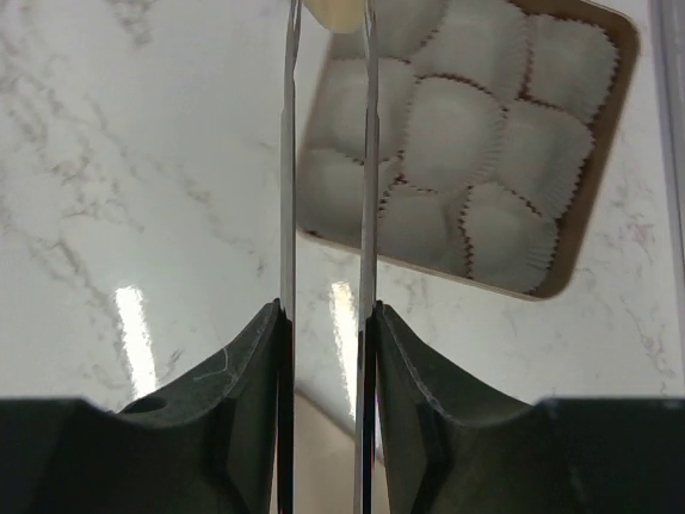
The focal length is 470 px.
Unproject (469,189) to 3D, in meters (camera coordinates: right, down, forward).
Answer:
(0.085, -0.046, 0.313)

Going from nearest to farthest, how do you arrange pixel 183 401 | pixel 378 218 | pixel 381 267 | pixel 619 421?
1. pixel 619 421
2. pixel 183 401
3. pixel 378 218
4. pixel 381 267

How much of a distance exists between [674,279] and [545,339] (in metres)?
0.114

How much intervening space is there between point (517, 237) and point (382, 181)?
108mm

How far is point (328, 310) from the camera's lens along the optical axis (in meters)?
0.336

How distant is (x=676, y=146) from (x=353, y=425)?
0.326 meters

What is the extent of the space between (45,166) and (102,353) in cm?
13.3

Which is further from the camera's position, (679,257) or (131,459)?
(679,257)

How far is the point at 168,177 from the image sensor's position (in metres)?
0.316

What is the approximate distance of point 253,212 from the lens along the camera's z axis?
0.324m

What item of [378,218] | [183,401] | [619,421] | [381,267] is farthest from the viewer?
[381,267]

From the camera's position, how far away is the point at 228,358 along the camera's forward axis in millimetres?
98

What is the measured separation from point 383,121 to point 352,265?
0.334ft

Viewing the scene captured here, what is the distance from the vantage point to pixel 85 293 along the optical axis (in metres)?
0.316

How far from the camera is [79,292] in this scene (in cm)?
31.6

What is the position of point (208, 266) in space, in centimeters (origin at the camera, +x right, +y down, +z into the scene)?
(-9.4, 0.7, 32.4)

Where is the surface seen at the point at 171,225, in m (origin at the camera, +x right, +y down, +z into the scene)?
(-0.118, -0.021, 0.319)

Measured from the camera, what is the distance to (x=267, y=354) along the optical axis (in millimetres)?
104

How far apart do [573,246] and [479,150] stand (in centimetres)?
8.6

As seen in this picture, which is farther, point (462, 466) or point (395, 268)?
point (395, 268)

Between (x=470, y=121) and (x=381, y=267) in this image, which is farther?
(x=381, y=267)

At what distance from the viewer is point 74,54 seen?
0.991 feet

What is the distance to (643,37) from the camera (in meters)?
0.345
